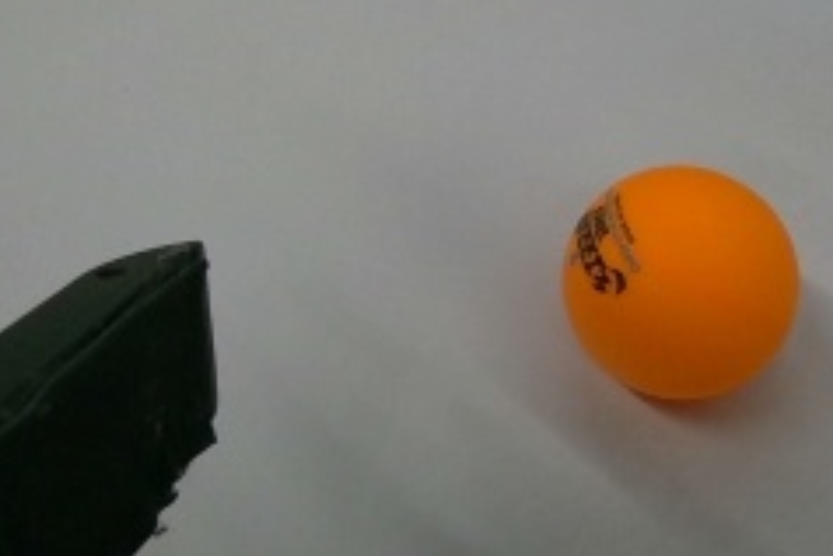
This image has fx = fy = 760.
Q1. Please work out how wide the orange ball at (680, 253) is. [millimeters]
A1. The true width of the orange ball at (680, 253) is 37 millimeters.

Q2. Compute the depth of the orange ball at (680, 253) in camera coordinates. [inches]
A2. The orange ball at (680, 253) has a depth from the camera of 4.6 inches.

